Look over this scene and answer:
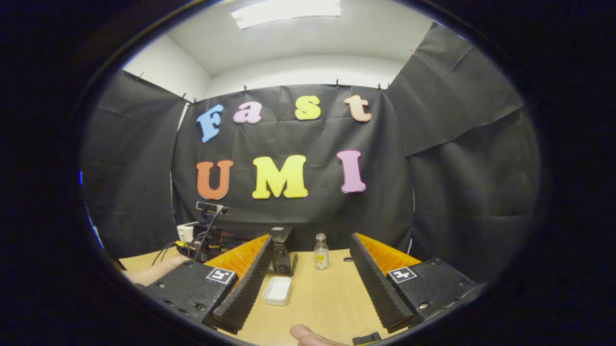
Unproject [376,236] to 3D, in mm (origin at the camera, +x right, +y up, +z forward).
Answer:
(440, -448, 880)

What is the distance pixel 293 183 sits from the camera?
0.96m

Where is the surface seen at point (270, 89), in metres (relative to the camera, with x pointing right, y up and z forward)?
(-0.340, 0.853, 1.102)

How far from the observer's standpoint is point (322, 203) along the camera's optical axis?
3.055 feet

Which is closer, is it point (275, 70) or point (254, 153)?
point (254, 153)

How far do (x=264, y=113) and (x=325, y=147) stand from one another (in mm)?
560

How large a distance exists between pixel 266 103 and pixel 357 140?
0.78m

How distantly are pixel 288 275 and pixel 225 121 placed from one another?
4.018 ft

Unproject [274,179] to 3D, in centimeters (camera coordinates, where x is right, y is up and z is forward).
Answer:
(-22.3, -2.7, 96.6)

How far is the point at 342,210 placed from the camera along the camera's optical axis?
923 millimetres

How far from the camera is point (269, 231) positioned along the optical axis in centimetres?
65.1

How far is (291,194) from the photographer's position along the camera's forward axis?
0.95 metres

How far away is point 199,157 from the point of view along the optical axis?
954 millimetres

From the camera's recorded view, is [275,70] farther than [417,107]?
Yes

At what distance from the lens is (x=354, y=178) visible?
0.96m

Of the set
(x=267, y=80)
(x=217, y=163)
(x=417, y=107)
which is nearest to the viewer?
(x=417, y=107)

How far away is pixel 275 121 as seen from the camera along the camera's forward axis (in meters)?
1.05

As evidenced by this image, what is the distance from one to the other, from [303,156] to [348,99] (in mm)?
667

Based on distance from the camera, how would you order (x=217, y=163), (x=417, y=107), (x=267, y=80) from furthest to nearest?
(x=267, y=80) → (x=217, y=163) → (x=417, y=107)

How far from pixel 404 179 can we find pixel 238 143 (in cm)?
119.0

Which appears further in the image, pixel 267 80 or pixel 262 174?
pixel 267 80

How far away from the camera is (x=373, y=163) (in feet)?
3.21

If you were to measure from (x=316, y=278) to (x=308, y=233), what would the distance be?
16.13 inches
